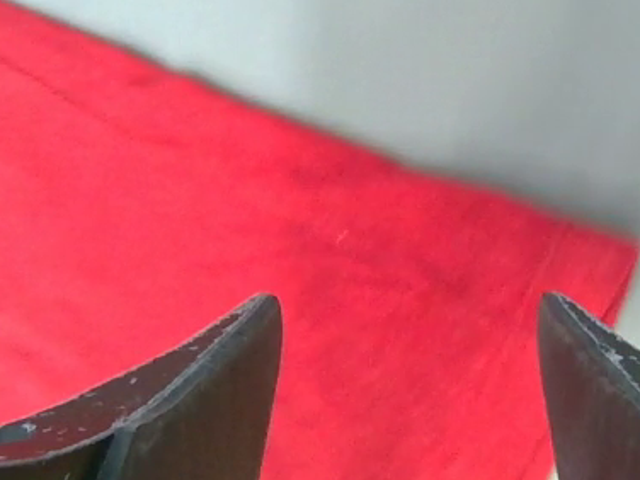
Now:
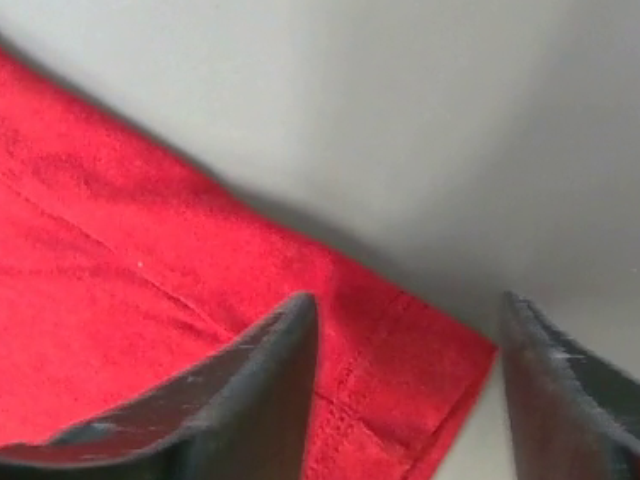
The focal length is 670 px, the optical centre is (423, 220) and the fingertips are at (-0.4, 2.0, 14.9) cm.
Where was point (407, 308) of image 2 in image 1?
[568, 229]
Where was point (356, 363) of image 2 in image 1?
[531, 280]
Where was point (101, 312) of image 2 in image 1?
[305, 284]
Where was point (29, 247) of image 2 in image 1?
[242, 240]
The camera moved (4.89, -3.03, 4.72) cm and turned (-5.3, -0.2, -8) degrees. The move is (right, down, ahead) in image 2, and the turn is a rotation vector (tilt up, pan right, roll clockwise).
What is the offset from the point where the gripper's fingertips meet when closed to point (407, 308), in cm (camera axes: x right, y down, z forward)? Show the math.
Same point in image 1: (568, 229)
Lens distortion: small
With the camera's turn undone = (568, 229) rotated by (5.3, 0.2, 8) degrees = (572, 187)
Disparity in x = 572 − 407 = 165 px
Pixels from centre = 572 − 423 = 149 px
Depth = (focal length × move right − pixels from centre × move ahead) / disparity = (670 × 4.89 − 149 × 4.72) / 165 = (3276.3 − 703.28) / 165 = 2573.02 / 165 = 15.6 cm
Right of the camera = (x − centre x) × depth / focal length = (407 − 423) × 15.6 / 670 = -0.4 cm
Down from the camera = (y − centre y) × depth / focal length = (308 − 220) × 15.6 / 670 = 2.0 cm
Offset = (right, down, depth) − fingertips = (-0.4, 2.0, 15.6) − (-0.4, 2.0, 14.9) = (0.0, 0.0, 0.7) cm
Between the fingers? yes
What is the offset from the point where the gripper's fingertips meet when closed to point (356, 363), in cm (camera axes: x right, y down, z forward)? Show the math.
Same point in image 1: (531, 280)
Lens distortion: small
With the camera's turn undone = (531, 280) rotated by (5.3, 0.2, 8) degrees = (528, 233)
Disparity in x = 528 − 356 = 172 px
Pixels from centre = 528 − 423 = 105 px
Depth = (focal length × move right − pixels from centre × move ahead) / disparity = (670 × 4.89 − 105 × 4.72) / 172 = (3276.3 − 495.6) / 172 = 2780.7 / 172 = 16.2 cm
Right of the camera = (x − centre x) × depth / focal length = (356 − 423) × 16.2 / 670 = -1.6 cm
Down from the camera = (y − centre y) × depth / focal length = (363 − 220) × 16.2 / 670 = 3.5 cm
Offset = (right, down, depth) − fingertips = (-1.6, 3.5, 16.2) − (-0.4, 2.0, 14.9) = (-1.2, 1.5, 1.3) cm
Between the fingers? no
